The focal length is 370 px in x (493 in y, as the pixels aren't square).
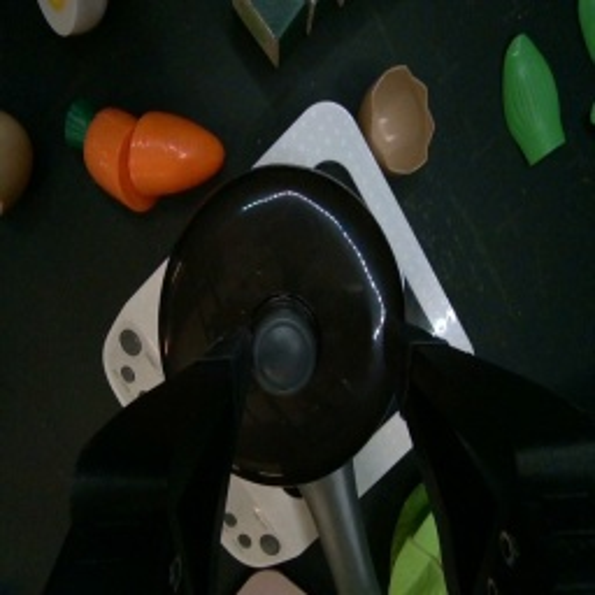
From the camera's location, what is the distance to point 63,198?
237mm

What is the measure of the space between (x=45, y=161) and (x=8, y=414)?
13.2 cm

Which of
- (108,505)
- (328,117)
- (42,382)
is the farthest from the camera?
(42,382)

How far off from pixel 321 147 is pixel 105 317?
166mm

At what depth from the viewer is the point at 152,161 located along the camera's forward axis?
0.21 meters

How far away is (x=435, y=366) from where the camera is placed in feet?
0.34

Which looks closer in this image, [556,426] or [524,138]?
[556,426]

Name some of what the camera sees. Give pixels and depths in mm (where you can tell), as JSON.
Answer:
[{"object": "carrot", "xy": [152, 152], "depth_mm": 208}, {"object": "lidded pot", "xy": [275, 303]}]

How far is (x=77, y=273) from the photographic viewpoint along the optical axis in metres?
0.24

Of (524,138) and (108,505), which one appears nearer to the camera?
(108,505)

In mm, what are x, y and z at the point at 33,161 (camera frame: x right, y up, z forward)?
(-172, 65, 234)

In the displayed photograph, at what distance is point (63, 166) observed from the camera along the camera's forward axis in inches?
9.25

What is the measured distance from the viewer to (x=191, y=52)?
233 millimetres

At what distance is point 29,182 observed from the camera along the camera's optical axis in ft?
0.77

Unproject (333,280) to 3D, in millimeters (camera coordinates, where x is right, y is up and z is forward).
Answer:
(14, 5, 152)

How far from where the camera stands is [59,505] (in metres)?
0.26

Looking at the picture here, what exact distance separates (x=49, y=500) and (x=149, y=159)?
0.20 metres

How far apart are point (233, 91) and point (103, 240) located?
0.11 meters
